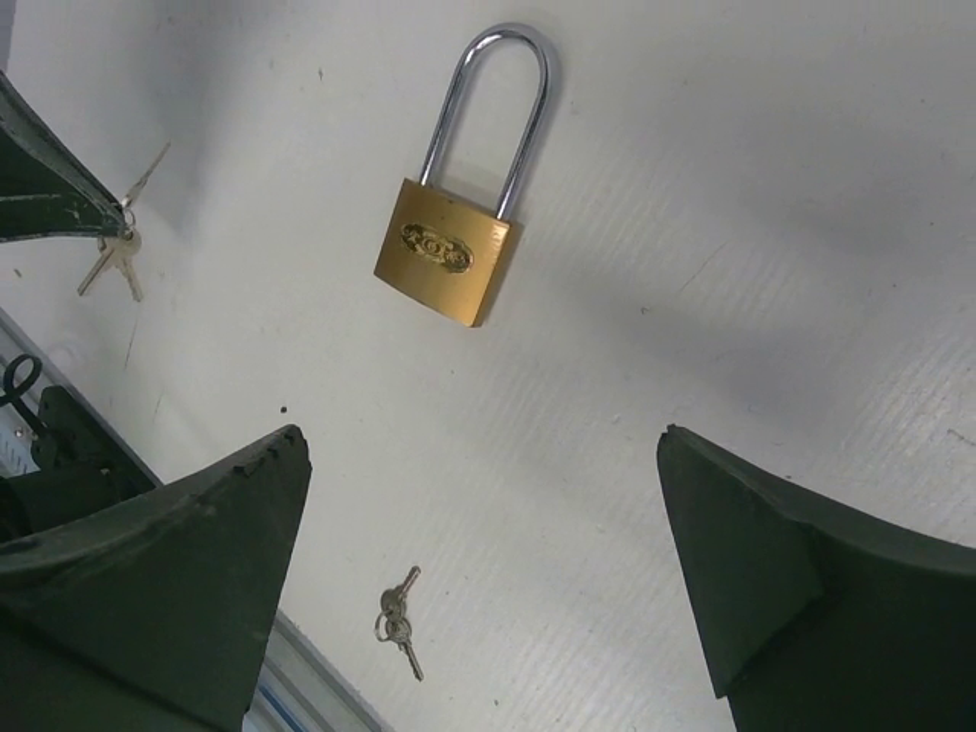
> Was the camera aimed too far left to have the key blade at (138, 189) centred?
no
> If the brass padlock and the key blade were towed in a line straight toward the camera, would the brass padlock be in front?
yes
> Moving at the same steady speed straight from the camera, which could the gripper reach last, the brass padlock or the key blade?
the key blade
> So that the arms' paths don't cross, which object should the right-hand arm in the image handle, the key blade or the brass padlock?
the brass padlock
